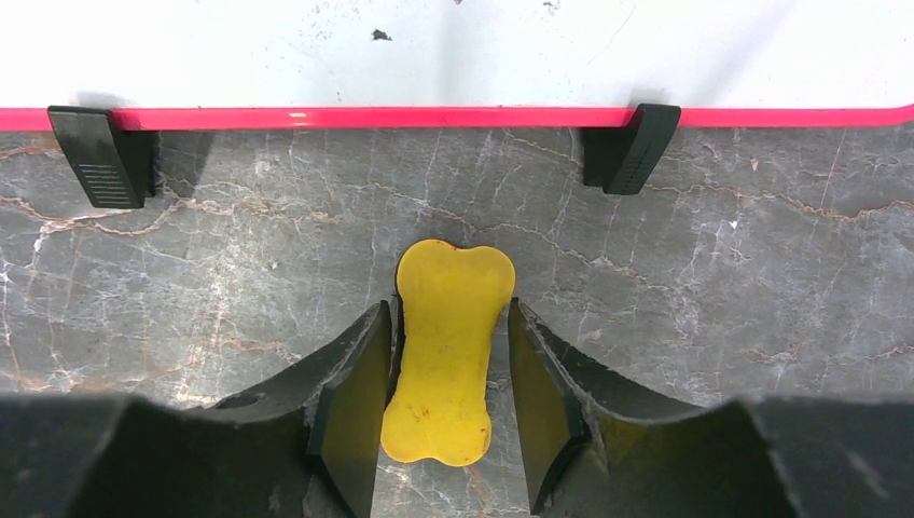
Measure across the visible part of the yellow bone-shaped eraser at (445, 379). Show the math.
Actual size: about 6.7 cm
Edge pixels: (438, 460), (458, 248)
Size in pixels = sqrt((458 - 438)^2 + (460 - 248)^2) = 213 px
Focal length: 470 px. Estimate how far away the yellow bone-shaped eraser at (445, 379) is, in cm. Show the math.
Depth = focal length * actual size / size in pixels = 470 * 6.7 / 213 = 14.8 cm
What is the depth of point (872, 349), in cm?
18.8
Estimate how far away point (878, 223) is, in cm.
18.4
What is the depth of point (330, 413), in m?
0.073
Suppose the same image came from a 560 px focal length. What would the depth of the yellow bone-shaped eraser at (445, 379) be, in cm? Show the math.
Depth = focal length * actual size / size in pixels = 560 * 6.7 / 213 = 17.6 cm
